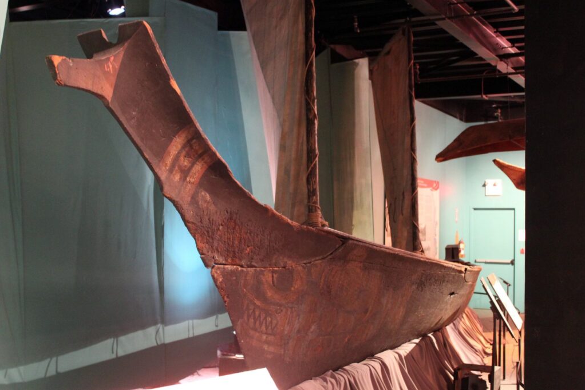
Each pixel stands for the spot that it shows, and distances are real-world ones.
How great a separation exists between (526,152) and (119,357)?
3432 mm

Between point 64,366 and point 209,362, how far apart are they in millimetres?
1427

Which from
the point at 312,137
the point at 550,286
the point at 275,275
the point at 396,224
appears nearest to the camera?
the point at 550,286

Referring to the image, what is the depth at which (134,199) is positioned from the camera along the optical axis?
4.19m

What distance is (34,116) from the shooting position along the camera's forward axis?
12.3ft

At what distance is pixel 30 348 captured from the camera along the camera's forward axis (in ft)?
11.7

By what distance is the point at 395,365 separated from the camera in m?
3.44

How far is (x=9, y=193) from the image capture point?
3.54 metres

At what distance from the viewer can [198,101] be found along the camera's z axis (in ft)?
15.2

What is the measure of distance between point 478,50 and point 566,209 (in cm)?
563

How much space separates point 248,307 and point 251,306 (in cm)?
2

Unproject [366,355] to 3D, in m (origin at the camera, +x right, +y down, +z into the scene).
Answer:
(0.44, 0.95, 3.33)

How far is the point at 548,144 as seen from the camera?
146cm

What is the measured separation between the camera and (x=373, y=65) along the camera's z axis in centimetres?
599

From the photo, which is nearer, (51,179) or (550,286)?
(550,286)

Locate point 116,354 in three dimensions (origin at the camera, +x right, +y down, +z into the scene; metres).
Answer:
(-1.27, 1.16, 4.05)

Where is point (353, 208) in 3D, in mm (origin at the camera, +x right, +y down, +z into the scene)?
(665, 150, 6113)

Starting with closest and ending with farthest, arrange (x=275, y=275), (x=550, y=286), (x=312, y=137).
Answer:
(x=550, y=286) → (x=275, y=275) → (x=312, y=137)

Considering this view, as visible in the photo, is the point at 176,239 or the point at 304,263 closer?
the point at 304,263

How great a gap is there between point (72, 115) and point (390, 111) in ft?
10.4

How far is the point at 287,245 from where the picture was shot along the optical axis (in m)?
2.58

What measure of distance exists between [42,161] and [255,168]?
203cm
